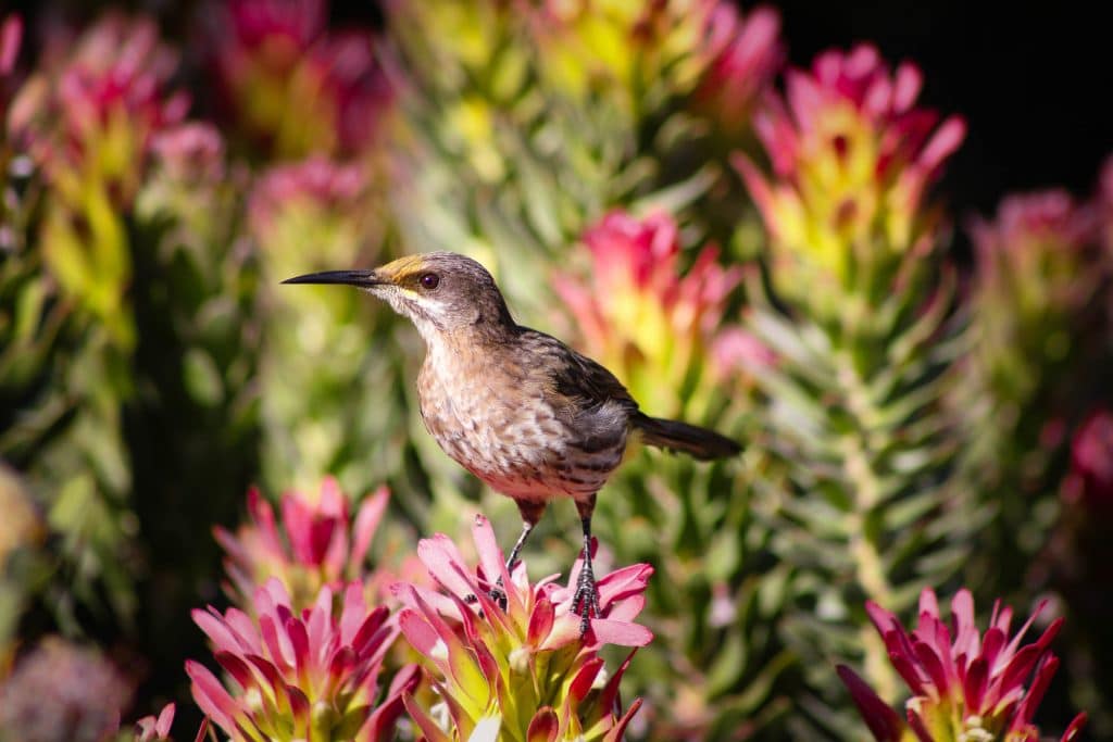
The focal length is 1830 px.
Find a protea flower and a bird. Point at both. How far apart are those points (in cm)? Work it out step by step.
Protea flower: pixel (847, 175), depth ≈ 64.4 cm
Bird: pixel (516, 399), depth ≈ 54.6 cm
Difference across the image ≈ 13.8 cm
Depth difference = 64.4 - 54.6 = 9.8 cm
Total distance = √(difference across the image² + depth difference²) = √(13.8² + 9.8²) = 16.9 cm
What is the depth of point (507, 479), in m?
0.537
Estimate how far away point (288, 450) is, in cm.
67.2
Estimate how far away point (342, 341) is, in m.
0.698
